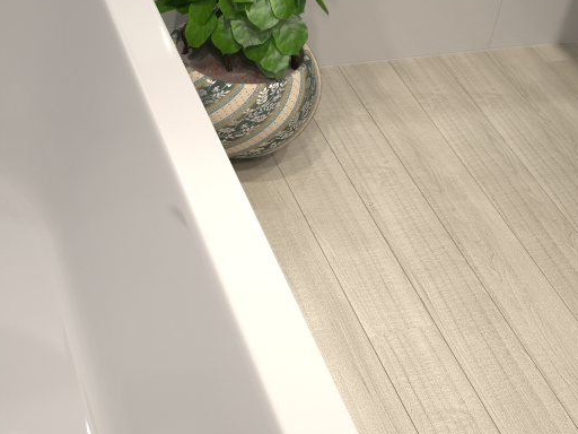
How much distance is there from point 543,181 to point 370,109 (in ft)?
1.64

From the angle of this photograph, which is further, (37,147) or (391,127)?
(391,127)

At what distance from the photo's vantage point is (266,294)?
123 centimetres

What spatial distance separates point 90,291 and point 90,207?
0.16 meters

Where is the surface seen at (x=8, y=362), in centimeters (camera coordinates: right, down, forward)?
(-54, 28, 190)

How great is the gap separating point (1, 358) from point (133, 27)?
70 cm

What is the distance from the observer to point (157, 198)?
146 centimetres

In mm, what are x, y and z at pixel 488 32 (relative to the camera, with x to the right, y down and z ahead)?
(590, -547, 2981)

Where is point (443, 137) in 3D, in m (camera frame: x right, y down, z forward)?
(0.41, -0.21, 2.68)

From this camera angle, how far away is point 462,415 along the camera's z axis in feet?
6.52

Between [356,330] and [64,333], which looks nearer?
[64,333]

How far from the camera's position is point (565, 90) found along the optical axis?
9.58ft

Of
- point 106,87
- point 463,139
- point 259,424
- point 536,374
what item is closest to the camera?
point 259,424

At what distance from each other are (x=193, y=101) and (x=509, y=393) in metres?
0.96

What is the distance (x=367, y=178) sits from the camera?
2510 millimetres

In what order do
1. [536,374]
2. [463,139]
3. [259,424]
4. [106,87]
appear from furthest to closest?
[463,139] → [536,374] → [106,87] → [259,424]

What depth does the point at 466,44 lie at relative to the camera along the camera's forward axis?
2985 mm

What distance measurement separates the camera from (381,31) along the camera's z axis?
2840mm

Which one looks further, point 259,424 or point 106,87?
point 106,87

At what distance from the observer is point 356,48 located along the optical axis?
2.85 metres

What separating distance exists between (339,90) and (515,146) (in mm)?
501

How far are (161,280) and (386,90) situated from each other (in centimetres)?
149

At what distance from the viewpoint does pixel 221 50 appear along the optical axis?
2.26 meters
